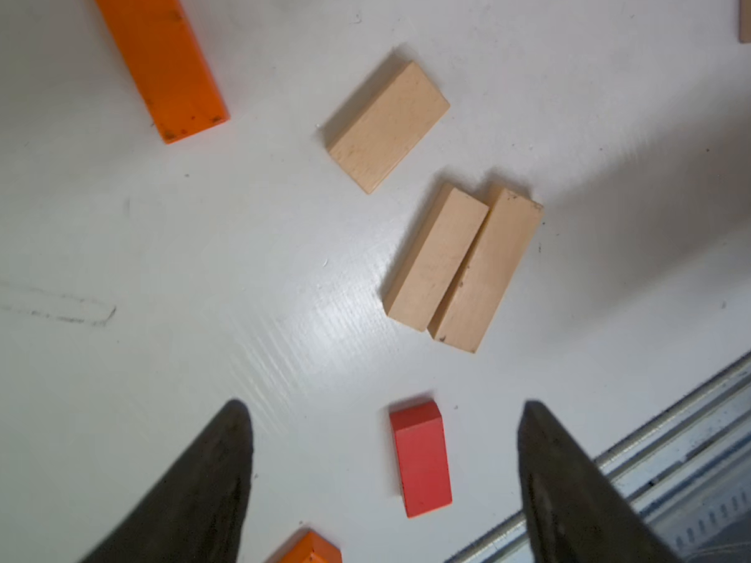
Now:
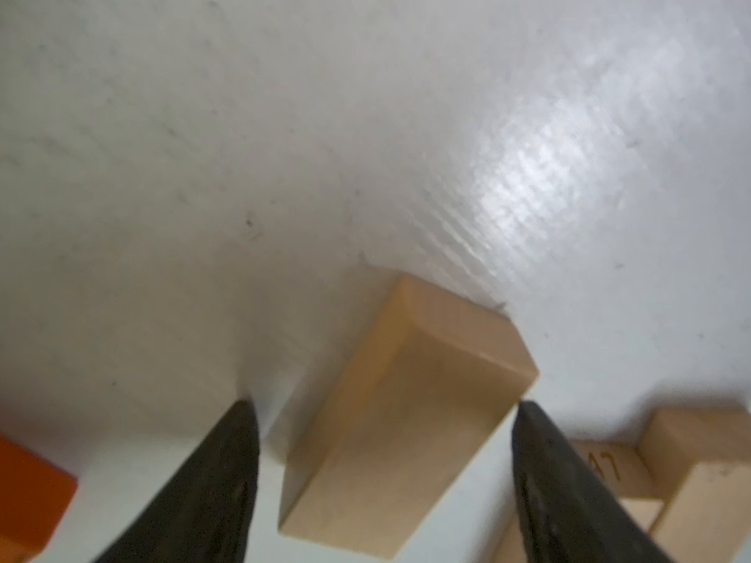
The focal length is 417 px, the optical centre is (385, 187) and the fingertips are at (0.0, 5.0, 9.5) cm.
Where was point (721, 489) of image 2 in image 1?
[513, 205]
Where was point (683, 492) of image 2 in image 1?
[498, 203]
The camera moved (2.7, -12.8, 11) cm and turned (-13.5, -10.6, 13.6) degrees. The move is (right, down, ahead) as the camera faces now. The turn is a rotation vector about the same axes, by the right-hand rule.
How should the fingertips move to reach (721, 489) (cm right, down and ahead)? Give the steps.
Same point in image 1: (513, 205)
Lens distortion: small
With the camera's turn undone = (513, 205) rotated by (13.5, 10.6, -13.6) degrees = (597, 60)
Parallax in y = 60 − 489 = -429 px
Pixels from centre = 60 − 187 = -127 px
Depth = (focal length × move down − pixels from centre × move ahead) ÷ parallax = (417 × (-12.8) − (-127) × 11) ÷ (-429) = (-5337.6 − (-1397)) ÷ (-429) = -3940.6 ÷ (-429) = 9.2 cm
Right of the camera ≈ 7.4 cm
Down from the camera ≈ 6.3 cm
Offset = (right, down, depth) − fingertips = (7.4, 6.3, 9.2) − (0.0, 5.0, 9.5) = (7.4, 1.3, -0.3) cm
If I closed now, would that point be between the fingertips? no
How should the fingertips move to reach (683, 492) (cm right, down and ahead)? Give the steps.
Same point in image 1: (498, 203)
Lens distortion: small
With the camera's turn undone = (498, 203) rotated by (13.5, 10.6, -13.6) degrees = (579, 62)
Parallax in y = 62 − 492 = -430 px
Pixels from centre = 62 − 187 = -125 px
Depth = (focal length × move down − pixels from centre × move ahead) ÷ parallax = (417 × (-12.8) − (-125) × 11) ÷ (-430) = (-5337.6 − (-1375)) ÷ (-430) = -3962.6 ÷ (-430) = 9.2 cm
Right of the camera ≈ 6.6 cm
Down from the camera ≈ 6.3 cm
Offset = (right, down, depth) − fingertips = (6.6, 6.3, 9.2) − (0.0, 5.0, 9.5) = (6.6, 1.3, -0.3) cm
If I closed now, would that point be between the fingertips? no
